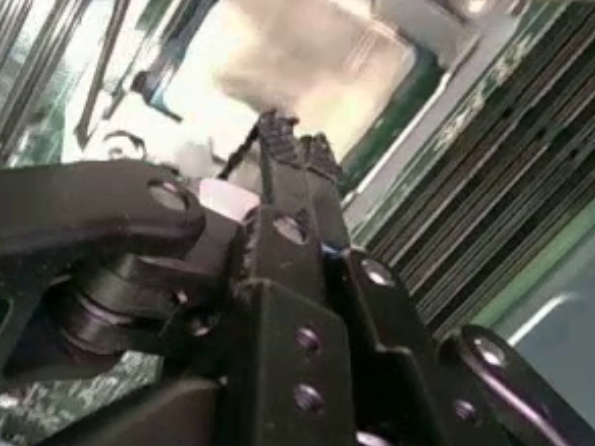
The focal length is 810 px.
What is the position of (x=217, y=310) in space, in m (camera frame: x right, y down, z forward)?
(-0.012, 0.013, 0.115)

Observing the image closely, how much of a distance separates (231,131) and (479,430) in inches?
4.01

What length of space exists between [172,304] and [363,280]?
1.20 inches

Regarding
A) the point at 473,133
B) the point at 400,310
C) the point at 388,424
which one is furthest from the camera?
the point at 473,133

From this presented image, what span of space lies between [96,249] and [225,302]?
0.063 ft

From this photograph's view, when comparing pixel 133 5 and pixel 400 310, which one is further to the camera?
pixel 133 5

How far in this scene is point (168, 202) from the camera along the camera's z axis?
0.116m

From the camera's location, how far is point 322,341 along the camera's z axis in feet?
0.312

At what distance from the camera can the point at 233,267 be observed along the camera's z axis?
0.382 ft

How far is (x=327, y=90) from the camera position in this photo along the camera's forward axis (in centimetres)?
17.5

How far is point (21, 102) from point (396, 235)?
9.6 cm

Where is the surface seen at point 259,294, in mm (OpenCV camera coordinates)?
(-5, 9, 98)

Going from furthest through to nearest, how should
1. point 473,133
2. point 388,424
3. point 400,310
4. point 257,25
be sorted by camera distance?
1. point 473,133
2. point 257,25
3. point 400,310
4. point 388,424

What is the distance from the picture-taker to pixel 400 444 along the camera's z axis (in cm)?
9.4

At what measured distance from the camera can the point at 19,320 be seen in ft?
0.316

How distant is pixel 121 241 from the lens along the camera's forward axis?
0.103 metres

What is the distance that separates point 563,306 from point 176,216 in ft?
0.430

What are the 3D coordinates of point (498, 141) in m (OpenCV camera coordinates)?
(0.046, -0.019, 0.193)

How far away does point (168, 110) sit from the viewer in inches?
6.92

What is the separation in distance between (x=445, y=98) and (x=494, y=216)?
3.6 centimetres

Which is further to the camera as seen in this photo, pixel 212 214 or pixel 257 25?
pixel 257 25

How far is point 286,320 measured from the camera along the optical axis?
95 mm

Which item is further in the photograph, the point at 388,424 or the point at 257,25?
the point at 257,25
